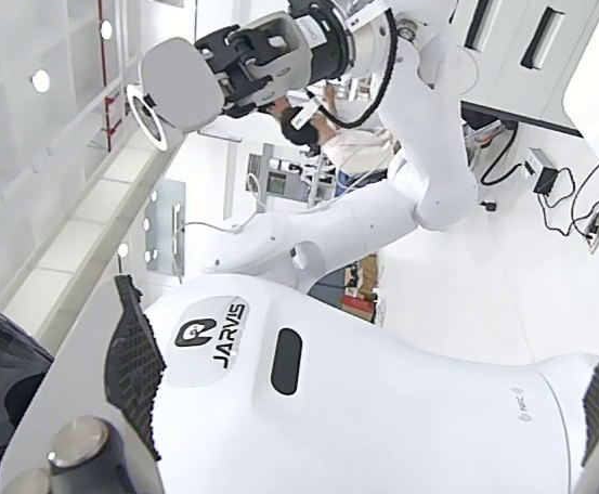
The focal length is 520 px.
Compared with the spot at (511, 469), is the spot at (481, 228) farther from the camera? (yes/no) Yes.
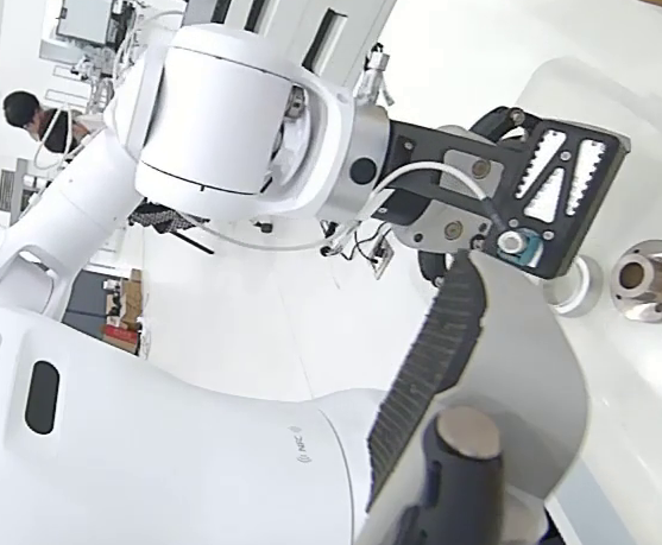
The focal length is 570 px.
Compared with the spot at (523, 0), is the spot at (241, 187) farther from the camera? (yes/no) No.
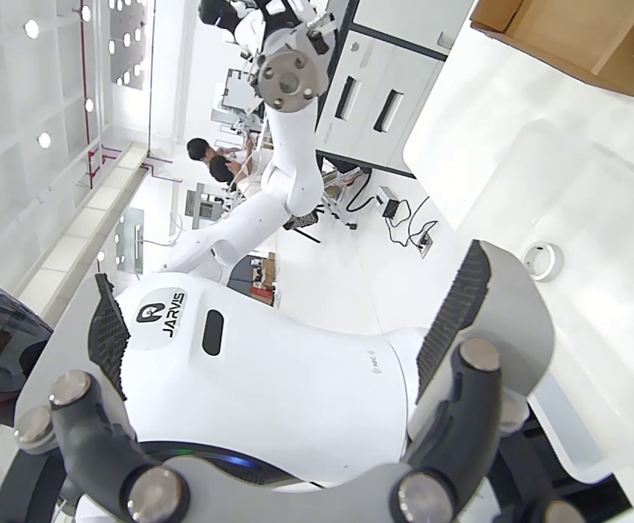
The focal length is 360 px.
Compared with the spot at (437, 235), is the spot at (385, 152) farther from the camera? (yes/no) No.
